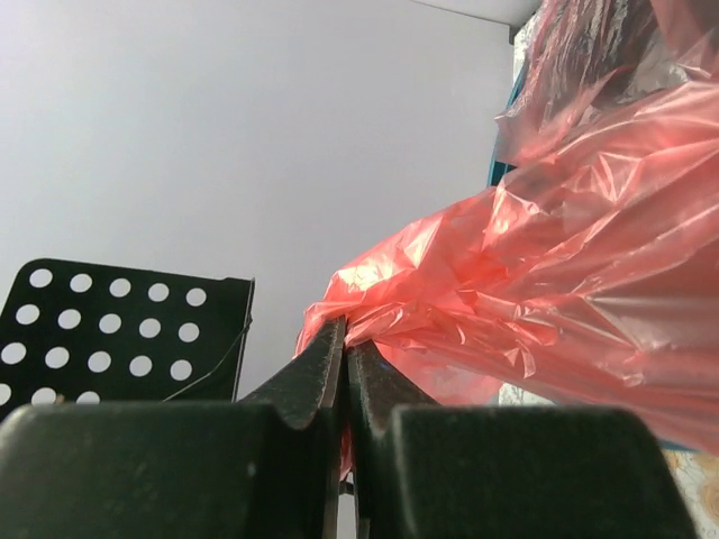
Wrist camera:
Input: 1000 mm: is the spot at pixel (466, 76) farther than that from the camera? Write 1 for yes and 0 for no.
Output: 0
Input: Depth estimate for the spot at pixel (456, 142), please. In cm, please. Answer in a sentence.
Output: From the viewpoint of this photo, the spot at pixel (456, 142) is 81.8 cm away.
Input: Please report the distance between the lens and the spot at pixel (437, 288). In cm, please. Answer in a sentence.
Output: The distance from the camera to the spot at pixel (437, 288) is 15.0 cm.
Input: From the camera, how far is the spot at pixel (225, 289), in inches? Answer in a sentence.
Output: The spot at pixel (225, 289) is at a depth of 20.7 in.
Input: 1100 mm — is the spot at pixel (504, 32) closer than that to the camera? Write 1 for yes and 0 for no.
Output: 1
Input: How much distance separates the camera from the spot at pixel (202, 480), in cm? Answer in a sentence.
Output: In camera coordinates, the spot at pixel (202, 480) has a depth of 3.0 cm.
